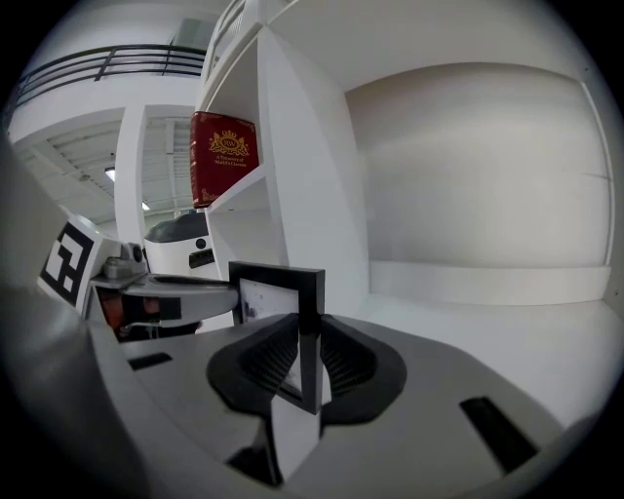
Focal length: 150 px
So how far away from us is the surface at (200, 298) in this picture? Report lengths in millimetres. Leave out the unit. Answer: 98
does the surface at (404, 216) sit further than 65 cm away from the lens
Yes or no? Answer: no
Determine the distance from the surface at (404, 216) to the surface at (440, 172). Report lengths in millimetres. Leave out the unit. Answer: 126
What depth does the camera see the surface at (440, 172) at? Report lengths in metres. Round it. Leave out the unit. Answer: 0.23
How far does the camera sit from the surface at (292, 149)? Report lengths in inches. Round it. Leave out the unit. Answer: 5
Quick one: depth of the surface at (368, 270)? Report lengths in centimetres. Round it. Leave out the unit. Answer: 31
